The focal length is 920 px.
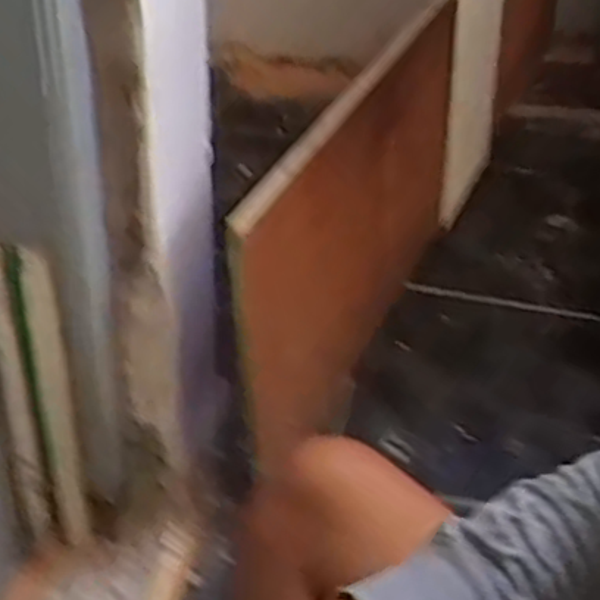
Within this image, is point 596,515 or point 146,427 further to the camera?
point 146,427

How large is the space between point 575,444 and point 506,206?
42.7 centimetres

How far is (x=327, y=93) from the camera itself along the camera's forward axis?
1.566 meters

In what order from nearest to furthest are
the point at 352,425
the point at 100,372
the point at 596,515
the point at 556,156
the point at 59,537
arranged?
the point at 596,515 → the point at 100,372 → the point at 59,537 → the point at 352,425 → the point at 556,156

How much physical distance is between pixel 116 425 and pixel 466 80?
598 mm

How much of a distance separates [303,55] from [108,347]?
35.86 inches

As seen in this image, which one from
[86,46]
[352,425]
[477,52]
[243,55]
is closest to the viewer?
[86,46]

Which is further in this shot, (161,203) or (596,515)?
(161,203)

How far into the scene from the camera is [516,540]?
43.5 cm

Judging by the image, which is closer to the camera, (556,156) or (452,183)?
(452,183)

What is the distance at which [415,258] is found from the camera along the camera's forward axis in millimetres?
1084

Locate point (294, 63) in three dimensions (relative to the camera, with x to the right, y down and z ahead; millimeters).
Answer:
(-9, -395, 1517)

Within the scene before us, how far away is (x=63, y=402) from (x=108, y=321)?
0.239ft

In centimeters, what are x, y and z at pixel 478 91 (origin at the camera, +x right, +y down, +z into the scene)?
(21.9, -25.4, 110.9)

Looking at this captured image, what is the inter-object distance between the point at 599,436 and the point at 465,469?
0.491 feet

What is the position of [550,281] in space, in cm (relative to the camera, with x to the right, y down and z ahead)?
(29.3, -2.2, 107.1)

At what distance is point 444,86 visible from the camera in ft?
3.342

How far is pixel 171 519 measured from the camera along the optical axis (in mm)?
831

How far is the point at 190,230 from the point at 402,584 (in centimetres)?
49.5

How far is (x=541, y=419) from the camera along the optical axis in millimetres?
939

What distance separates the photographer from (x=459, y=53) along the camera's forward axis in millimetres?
1039

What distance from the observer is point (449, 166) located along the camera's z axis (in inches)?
43.43

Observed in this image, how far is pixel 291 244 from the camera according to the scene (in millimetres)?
757
